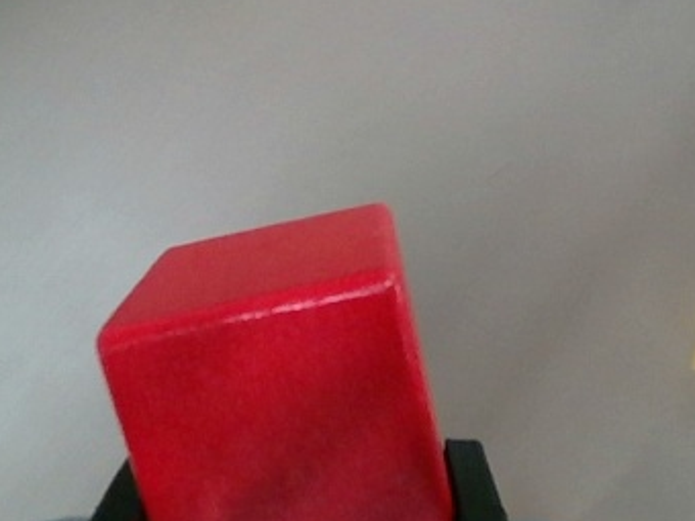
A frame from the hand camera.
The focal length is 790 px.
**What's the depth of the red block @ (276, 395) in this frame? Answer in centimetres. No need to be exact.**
12

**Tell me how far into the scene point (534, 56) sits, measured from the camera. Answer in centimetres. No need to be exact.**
48

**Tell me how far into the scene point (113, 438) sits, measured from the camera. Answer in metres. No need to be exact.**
0.41

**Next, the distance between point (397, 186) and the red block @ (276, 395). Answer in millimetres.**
336

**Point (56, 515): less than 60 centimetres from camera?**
yes

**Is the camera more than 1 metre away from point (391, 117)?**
no

